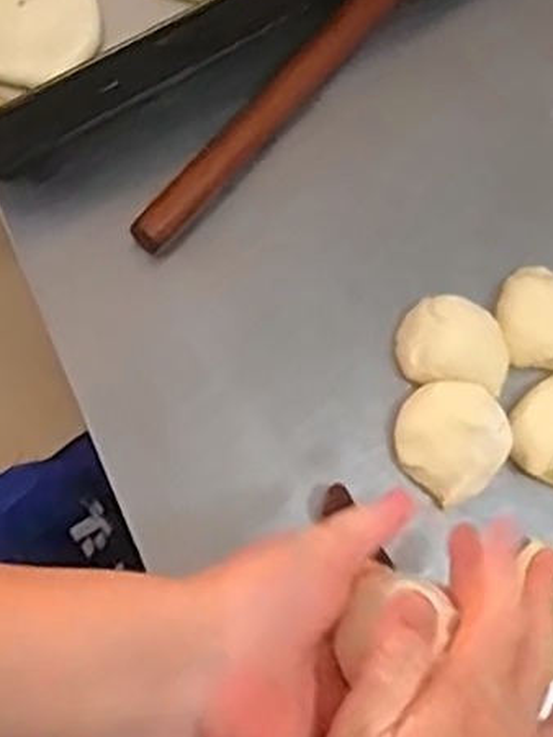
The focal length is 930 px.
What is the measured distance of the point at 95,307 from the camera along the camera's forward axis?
590 millimetres

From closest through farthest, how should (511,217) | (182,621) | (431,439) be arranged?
(182,621)
(431,439)
(511,217)

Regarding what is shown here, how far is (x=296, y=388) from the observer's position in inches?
23.05

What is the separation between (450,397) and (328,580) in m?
0.188

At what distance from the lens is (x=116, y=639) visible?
0.367m

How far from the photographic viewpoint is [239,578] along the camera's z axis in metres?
0.385

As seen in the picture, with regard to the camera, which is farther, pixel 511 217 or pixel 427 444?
pixel 511 217

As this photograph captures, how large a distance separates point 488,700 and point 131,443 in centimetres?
25.9

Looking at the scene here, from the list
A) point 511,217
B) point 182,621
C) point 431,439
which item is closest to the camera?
point 182,621

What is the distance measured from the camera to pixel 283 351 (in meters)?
0.593

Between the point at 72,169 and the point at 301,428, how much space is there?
226mm

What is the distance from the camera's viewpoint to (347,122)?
2.061ft

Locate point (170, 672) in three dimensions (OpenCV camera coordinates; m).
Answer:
(-0.041, 0.111, 0.371)

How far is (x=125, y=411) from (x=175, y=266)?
10.1cm

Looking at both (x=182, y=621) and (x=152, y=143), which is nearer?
(x=182, y=621)

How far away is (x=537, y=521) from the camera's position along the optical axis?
22.09 inches

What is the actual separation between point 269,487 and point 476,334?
15.1cm

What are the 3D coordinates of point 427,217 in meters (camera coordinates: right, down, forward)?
(0.099, -0.100, 0.611)

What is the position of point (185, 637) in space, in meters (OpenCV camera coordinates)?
(-0.035, 0.099, 0.372)

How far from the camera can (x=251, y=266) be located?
0.607 metres

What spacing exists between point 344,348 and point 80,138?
8.60 inches

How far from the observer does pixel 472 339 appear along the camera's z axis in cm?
56.1

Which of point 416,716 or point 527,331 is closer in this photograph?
point 416,716
